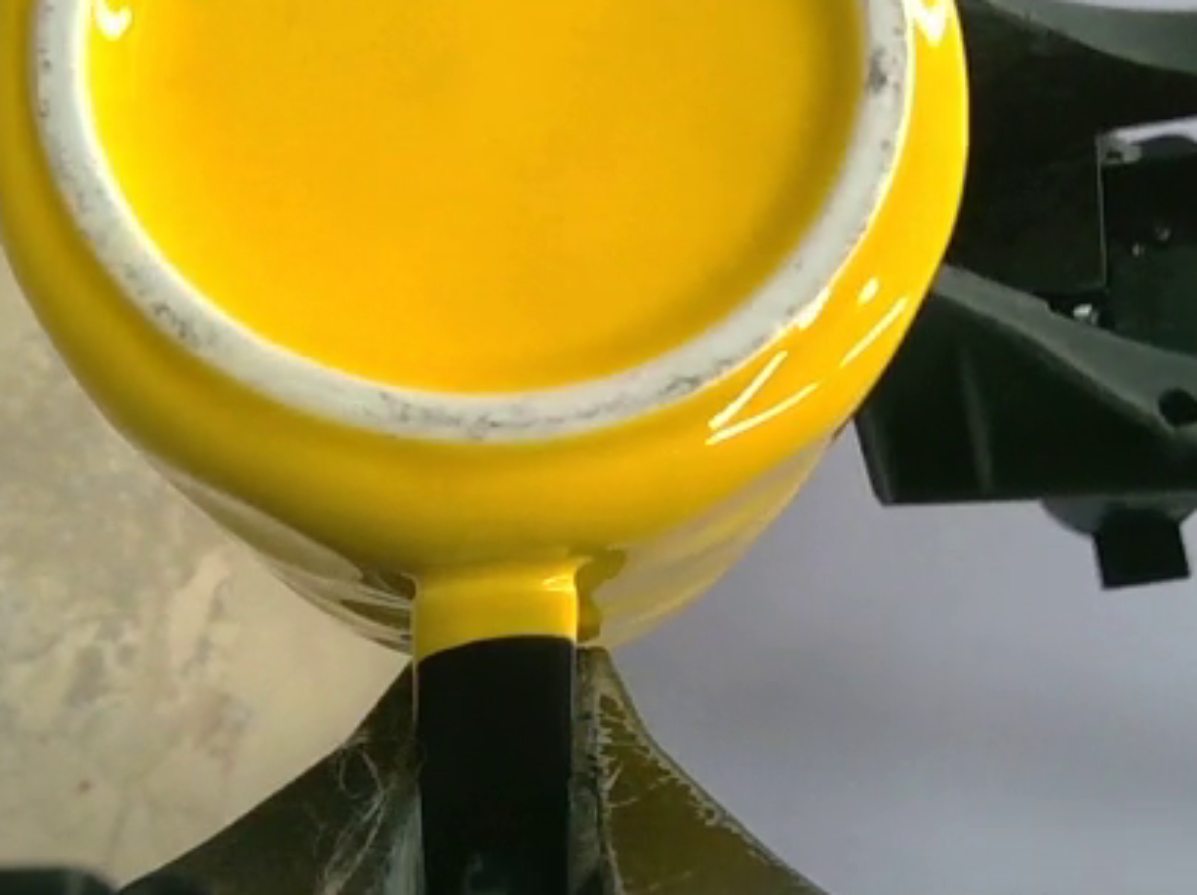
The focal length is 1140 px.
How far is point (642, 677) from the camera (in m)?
0.64
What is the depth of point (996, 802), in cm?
58.2
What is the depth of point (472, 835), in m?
0.10
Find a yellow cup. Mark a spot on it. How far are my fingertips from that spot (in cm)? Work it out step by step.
Where the fingertips would meet: at (516, 675), depth: about 14.8 cm
Yellow cup: at (478, 138), depth: about 8.9 cm
Forward = object depth - fingertip depth = 8.9 - 14.8 = -5.9 cm
Right of the fingertips: about 0.0 cm
Down from the fingertips: about -5.2 cm
Distance = sqrt(forward^2 + right^2 + down^2) = sqrt((-5.9)^2 + 0.0^2 + (-5.2)^2) = 7.9 cm
